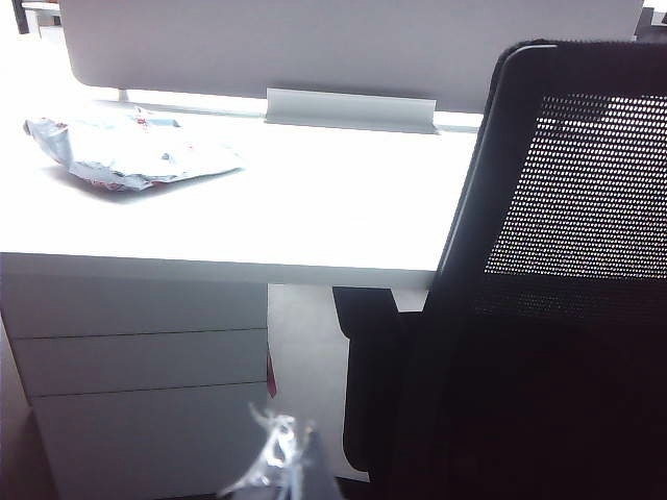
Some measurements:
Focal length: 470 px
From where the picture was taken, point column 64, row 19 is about 1.01 meters away.
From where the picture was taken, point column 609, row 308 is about 0.47 meters away.
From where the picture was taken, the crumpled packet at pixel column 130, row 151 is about 0.65 meters away.
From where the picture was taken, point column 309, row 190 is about 0.68 meters away.
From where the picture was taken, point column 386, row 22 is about 1.01 meters away.
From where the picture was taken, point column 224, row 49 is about 1.04 meters away.
